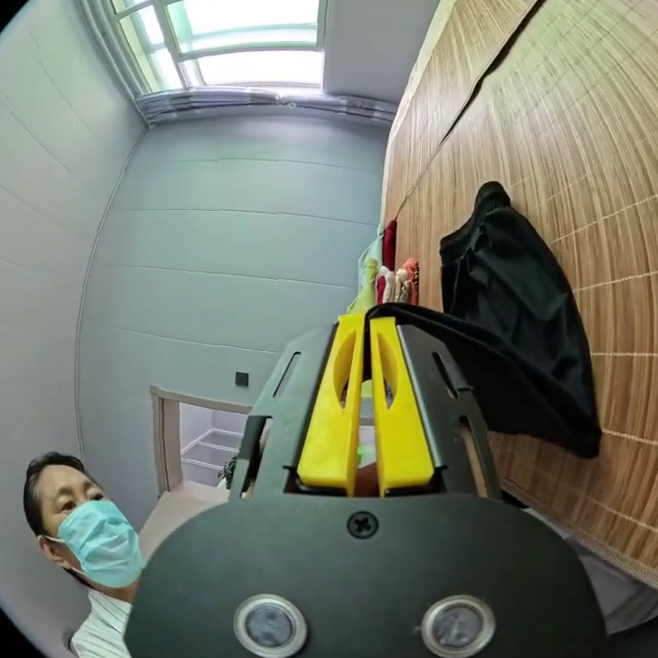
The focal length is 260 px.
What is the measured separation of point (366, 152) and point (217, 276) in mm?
1621

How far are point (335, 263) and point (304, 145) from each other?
1138 millimetres

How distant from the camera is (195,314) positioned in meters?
1.914

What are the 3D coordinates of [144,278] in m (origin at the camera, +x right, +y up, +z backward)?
(-1.580, 0.413, -1.918)

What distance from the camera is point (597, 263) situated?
0.162 meters

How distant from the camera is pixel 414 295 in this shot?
2.404ft

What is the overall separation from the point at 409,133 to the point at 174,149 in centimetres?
230.5

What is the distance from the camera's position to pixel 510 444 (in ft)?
0.860

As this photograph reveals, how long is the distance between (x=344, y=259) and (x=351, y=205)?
17.89 inches

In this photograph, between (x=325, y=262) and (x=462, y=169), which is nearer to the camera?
(x=462, y=169)

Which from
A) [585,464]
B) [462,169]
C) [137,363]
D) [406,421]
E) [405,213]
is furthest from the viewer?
[137,363]

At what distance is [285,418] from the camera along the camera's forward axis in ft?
0.247

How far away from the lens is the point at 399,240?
3.280ft

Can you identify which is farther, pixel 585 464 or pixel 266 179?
pixel 266 179

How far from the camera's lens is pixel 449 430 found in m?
0.065

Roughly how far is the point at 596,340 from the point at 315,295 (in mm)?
1831

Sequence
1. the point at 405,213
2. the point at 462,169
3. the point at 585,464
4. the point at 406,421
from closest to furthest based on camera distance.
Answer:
the point at 406,421
the point at 585,464
the point at 462,169
the point at 405,213

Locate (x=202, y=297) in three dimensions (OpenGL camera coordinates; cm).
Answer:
(-99.1, 24.1, -191.8)

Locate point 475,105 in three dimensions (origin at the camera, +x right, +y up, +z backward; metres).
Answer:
(0.305, 0.508, -0.390)

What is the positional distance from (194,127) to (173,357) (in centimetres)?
218.3

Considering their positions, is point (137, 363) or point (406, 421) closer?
point (406, 421)

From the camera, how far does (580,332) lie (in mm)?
179

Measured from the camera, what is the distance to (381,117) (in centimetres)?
177.3
